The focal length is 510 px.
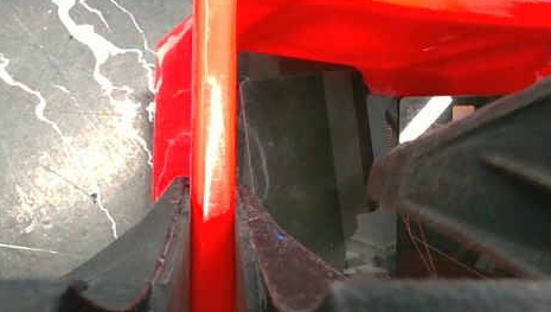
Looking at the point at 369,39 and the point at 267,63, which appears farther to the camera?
the point at 267,63

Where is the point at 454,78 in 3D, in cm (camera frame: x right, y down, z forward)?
(7.2, -3.2, 21.6)

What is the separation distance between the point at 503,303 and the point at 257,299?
0.145 ft

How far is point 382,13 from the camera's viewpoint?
151 mm

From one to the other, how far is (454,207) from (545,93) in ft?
0.128

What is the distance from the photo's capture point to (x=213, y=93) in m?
0.118

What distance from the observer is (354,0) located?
14.0 centimetres

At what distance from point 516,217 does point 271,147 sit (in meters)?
0.105

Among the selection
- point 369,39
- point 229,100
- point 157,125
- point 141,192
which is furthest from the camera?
point 141,192

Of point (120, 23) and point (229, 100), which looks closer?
point (229, 100)

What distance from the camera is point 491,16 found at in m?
0.161

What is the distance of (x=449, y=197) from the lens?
15.0 cm

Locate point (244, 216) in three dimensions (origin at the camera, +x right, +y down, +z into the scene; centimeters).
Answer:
(-0.7, 1.3, 11.5)

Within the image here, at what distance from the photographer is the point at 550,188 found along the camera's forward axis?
128 mm

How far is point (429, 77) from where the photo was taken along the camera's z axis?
0.217 m

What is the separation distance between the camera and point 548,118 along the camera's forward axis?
5.14 inches

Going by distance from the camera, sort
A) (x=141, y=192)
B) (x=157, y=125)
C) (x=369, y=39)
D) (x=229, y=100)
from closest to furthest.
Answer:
(x=229, y=100) < (x=369, y=39) < (x=157, y=125) < (x=141, y=192)

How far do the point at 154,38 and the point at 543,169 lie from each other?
164mm

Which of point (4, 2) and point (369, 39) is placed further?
point (4, 2)

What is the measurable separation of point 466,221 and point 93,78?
15.8 centimetres

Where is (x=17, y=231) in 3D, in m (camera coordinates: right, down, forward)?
(-0.105, 0.031, 0.200)

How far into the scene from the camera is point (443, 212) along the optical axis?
0.497ft

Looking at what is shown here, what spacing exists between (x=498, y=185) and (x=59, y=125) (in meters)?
0.167
